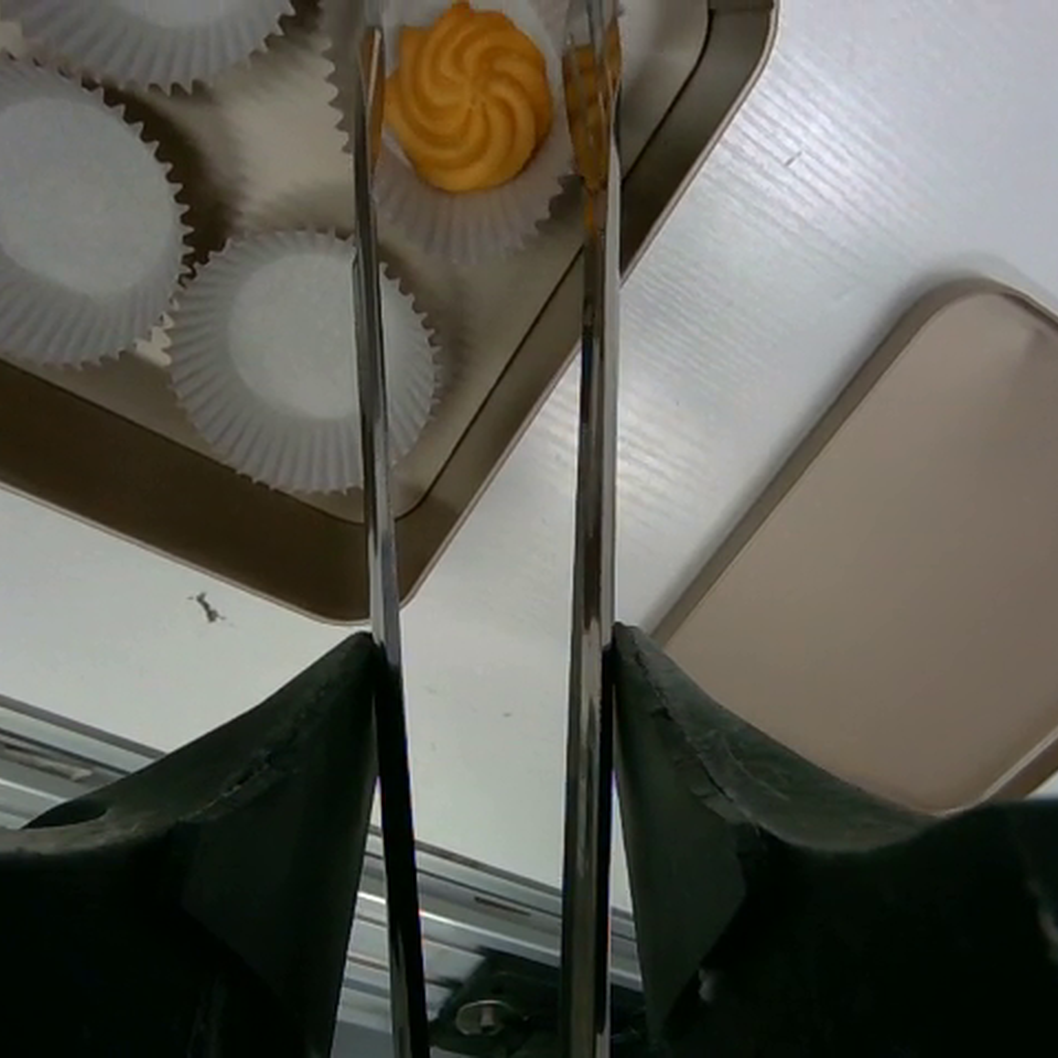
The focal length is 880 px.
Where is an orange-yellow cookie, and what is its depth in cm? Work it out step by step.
Location: (466, 89)
Opposite edges: (395, 135), (543, 61)
Size in pixels = sqrt((543 - 395)**2 + (135 - 61)**2) = 165 px
True size ~ 4.0 cm
Depth = focal length * true size / size in pixels = 880 * 4.0 / 165 = 21.3 cm
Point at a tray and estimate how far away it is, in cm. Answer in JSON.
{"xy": [979, 563], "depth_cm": 30.7}
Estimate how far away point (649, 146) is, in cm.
22.6
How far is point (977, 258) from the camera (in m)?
0.252
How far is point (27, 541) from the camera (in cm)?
27.9
